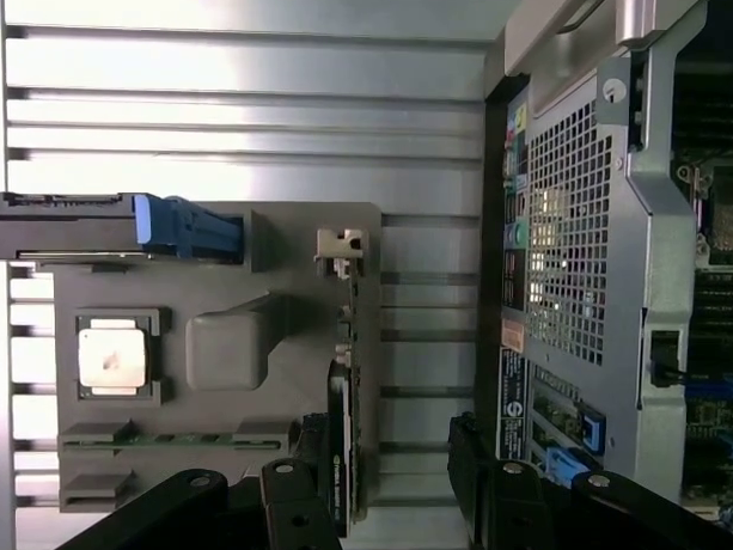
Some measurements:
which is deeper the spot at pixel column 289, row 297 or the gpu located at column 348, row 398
the spot at pixel column 289, row 297

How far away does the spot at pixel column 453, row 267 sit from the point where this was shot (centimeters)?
32.6 centimeters

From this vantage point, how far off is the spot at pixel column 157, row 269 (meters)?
0.314 meters

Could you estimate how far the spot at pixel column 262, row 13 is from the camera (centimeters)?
31.7 centimeters

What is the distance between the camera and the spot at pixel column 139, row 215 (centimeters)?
15.8 centimeters

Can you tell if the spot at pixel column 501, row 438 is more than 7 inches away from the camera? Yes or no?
yes

